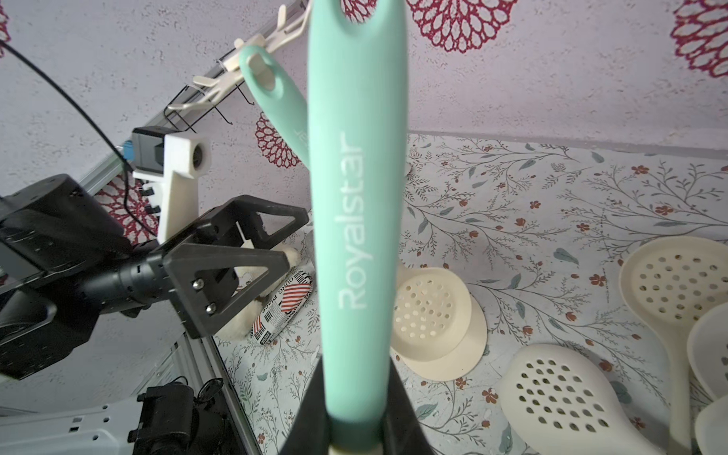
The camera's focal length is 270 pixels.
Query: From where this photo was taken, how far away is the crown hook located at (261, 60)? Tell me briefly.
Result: The camera is 11.6 cm from the crown hook located at (261, 60).
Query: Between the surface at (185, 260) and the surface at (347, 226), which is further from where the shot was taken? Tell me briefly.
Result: The surface at (185, 260), it's more distant.
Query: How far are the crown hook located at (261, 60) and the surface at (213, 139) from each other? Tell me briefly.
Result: Roughly 60.6 cm.
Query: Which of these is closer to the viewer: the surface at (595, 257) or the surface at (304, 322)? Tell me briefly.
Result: It's the surface at (595, 257).
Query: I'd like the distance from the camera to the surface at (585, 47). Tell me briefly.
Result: Roughly 42.6 cm.
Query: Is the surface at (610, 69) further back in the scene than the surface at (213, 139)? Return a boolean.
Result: false
